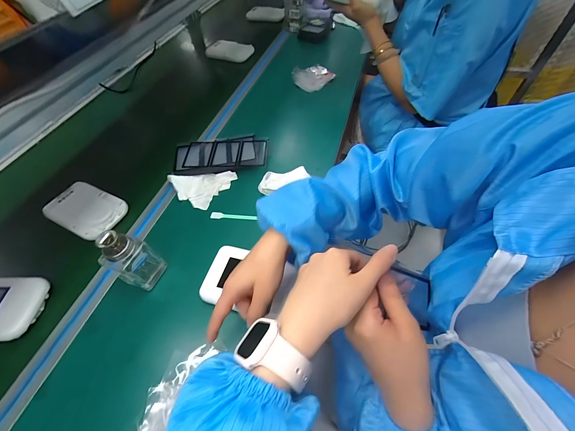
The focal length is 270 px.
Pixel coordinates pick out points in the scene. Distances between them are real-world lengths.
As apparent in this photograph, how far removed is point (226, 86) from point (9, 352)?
121.6 centimetres

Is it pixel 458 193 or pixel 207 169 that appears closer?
pixel 458 193

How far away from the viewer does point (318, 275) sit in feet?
0.841

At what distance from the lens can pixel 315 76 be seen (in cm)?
79.9

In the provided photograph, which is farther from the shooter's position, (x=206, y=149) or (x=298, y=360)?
(x=206, y=149)

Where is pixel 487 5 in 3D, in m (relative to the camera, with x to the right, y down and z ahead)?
(0.381, -0.401, 0.507)

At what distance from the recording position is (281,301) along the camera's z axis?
0.399m

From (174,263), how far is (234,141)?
0.998ft

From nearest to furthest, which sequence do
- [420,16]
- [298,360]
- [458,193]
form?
[298,360], [458,193], [420,16]

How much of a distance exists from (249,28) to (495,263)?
1326 mm

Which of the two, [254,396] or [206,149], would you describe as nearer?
[254,396]

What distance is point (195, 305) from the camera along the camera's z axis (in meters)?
0.475

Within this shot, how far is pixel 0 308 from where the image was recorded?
1.351 feet

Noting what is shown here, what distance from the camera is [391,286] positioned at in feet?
0.866

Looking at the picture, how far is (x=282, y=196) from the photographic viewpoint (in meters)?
0.342

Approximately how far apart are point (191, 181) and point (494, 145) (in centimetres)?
51.2

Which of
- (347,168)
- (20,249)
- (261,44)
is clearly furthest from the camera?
(261,44)

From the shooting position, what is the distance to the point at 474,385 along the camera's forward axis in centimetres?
20.9

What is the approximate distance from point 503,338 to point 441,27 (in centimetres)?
58.8

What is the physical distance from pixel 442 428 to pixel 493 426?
0.043 metres

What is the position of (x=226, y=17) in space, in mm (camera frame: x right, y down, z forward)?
(-260, -848, 1137)

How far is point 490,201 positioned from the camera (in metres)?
0.262

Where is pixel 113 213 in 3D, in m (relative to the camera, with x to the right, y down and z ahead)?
(-0.336, -0.004, 0.515)
